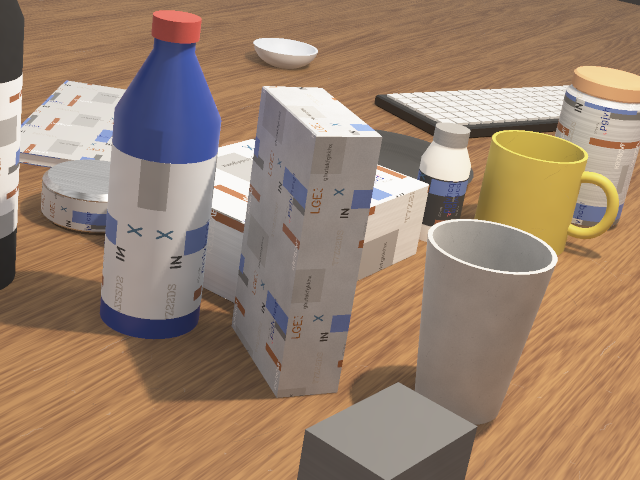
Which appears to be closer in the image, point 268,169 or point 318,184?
point 318,184

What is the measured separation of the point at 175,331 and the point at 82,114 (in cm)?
43.5

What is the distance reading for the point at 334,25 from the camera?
1.70 meters

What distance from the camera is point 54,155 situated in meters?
0.97

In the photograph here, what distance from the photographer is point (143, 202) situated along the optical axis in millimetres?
681

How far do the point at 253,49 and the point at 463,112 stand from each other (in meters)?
0.35

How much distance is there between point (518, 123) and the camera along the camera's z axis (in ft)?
4.21

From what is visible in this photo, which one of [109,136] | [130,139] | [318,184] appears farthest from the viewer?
[109,136]

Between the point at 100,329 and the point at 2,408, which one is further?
the point at 100,329

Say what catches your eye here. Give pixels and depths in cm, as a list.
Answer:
- cup (477, 312): 63.8 cm
- jar (602, 134): 98.5 cm

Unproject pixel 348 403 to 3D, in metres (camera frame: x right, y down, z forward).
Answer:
(0.018, 0.103, 0.682)

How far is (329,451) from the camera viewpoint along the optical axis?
0.53 metres

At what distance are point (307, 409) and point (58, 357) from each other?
0.529 feet

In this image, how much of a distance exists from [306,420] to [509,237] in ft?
0.57

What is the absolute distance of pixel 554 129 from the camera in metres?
1.32

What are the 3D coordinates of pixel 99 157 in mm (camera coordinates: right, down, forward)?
(-201, -75, 986)

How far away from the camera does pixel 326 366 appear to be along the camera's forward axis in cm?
67.8

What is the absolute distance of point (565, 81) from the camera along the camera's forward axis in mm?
1576
